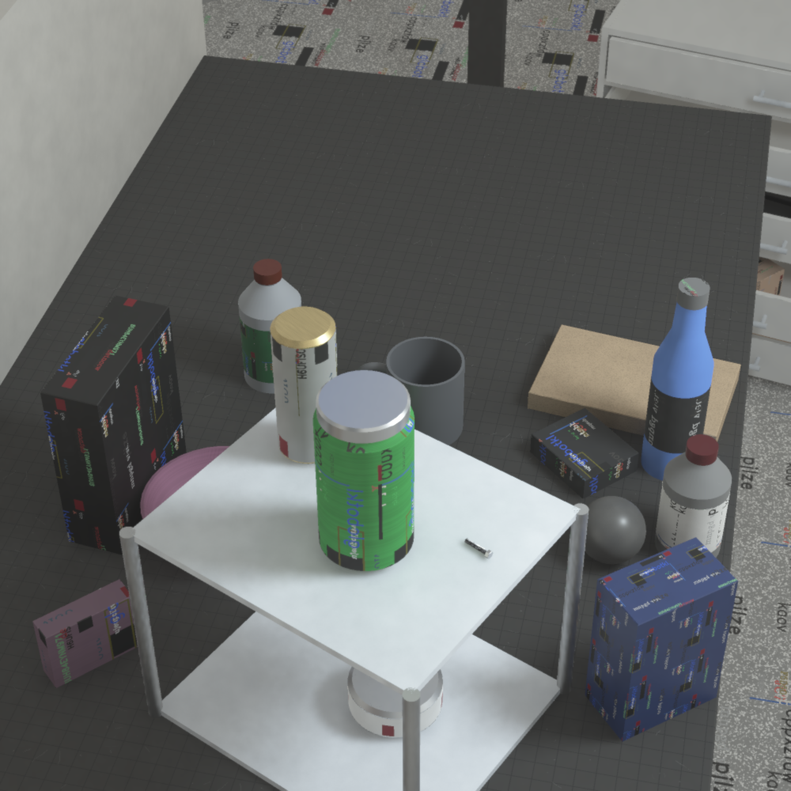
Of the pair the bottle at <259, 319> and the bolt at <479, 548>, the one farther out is the bottle.
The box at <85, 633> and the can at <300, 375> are 0.35 metres apart.
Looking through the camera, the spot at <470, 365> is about 1.87 metres away.
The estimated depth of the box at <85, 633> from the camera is 1.50 metres.
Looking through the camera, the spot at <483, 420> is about 1.79 metres away.
